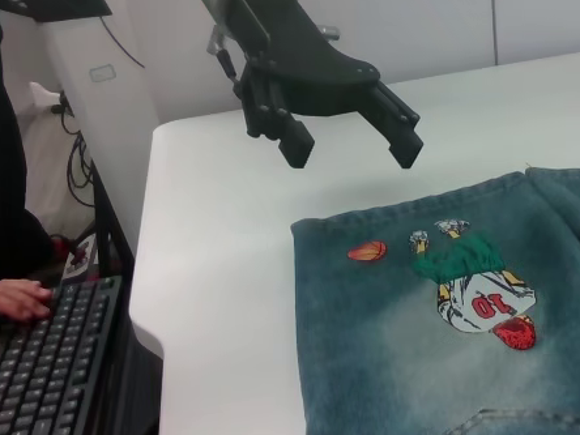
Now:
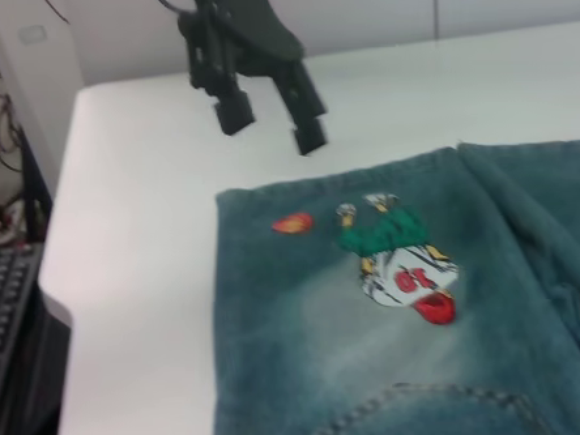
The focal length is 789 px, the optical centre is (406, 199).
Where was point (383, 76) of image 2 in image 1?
[446, 103]
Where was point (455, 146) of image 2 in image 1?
[523, 171]
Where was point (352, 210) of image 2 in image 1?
[425, 238]
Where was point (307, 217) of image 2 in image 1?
[381, 245]
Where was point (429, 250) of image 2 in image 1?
[504, 275]
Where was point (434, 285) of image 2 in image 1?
[512, 310]
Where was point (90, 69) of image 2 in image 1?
[164, 106]
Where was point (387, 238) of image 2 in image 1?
[462, 264]
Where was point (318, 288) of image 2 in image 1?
[397, 315]
